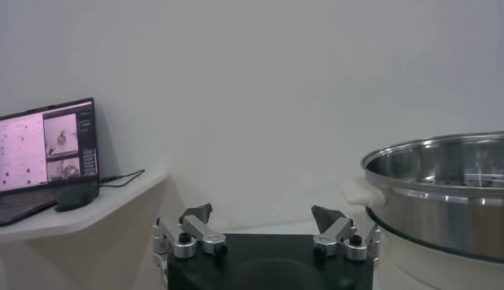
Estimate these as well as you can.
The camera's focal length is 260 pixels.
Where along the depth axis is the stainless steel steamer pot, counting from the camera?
It's roughly 10.2 inches from the lens.
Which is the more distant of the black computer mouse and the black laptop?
The black laptop is farther.
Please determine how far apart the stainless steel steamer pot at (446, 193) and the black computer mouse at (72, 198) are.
My estimate is 24.7 inches.
